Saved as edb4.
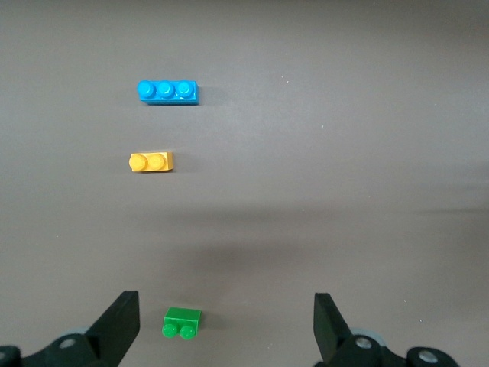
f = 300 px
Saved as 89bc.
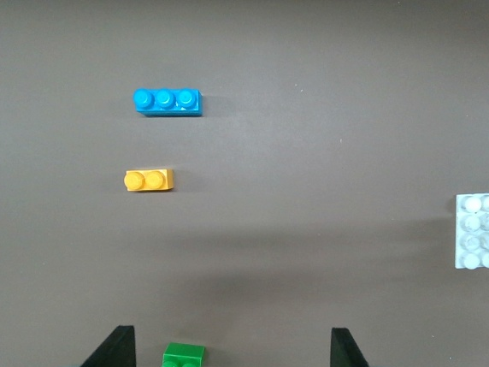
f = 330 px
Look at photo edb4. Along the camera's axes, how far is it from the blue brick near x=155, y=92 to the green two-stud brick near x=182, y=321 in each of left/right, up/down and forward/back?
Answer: 3.4 cm right / 40.1 cm down / 4.7 cm forward.
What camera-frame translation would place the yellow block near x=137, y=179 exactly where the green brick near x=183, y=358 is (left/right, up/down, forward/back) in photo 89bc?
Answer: 5.6 cm right / 28.6 cm down / 4.6 cm forward.
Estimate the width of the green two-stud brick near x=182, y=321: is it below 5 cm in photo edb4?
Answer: No.
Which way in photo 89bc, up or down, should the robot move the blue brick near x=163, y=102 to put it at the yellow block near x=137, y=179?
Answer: Down.
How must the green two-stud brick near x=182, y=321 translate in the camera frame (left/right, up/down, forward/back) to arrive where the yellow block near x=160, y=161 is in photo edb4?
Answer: 2.7 cm left / 28.8 cm up / 3.9 cm back.
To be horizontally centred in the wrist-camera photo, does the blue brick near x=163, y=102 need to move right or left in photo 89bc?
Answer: Right.
